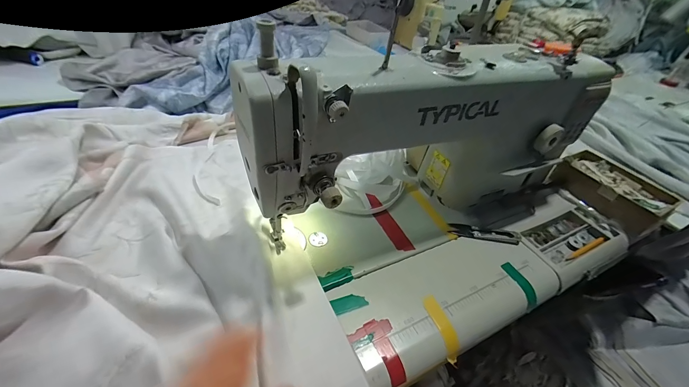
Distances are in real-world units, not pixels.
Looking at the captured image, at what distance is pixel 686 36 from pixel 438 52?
5.860 feet

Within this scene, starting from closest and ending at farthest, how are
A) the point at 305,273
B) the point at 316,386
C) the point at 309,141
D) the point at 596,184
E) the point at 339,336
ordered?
the point at 309,141
the point at 316,386
the point at 339,336
the point at 305,273
the point at 596,184

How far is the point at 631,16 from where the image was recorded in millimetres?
1400

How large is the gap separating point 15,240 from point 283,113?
302 millimetres

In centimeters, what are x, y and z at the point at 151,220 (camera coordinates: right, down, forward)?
(-24.7, 3.5, 39.2)

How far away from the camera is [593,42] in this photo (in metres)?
1.373

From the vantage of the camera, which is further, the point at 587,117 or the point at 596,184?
the point at 596,184

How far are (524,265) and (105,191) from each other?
564 millimetres

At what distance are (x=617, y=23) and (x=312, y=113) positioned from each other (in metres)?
1.897

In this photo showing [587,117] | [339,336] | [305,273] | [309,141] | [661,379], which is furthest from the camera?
[661,379]

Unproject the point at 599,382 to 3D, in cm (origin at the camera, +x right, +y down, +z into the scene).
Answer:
(50.9, 37.8, 61.4)

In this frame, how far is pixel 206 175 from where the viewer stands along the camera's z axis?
47.1 cm

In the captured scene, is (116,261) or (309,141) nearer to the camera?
(309,141)

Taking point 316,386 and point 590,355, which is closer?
point 316,386

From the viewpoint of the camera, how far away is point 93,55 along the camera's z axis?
31.58 inches

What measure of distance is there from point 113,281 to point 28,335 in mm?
72

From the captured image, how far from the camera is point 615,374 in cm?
62.3

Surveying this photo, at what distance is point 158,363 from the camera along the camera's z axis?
0.252 metres

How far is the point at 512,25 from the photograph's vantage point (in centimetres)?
138.5

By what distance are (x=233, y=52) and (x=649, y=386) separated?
1.124 meters

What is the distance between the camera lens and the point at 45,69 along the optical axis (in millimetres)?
749

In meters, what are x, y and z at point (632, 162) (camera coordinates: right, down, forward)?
(0.646, -0.069, 0.691)

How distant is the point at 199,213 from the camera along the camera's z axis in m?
0.419
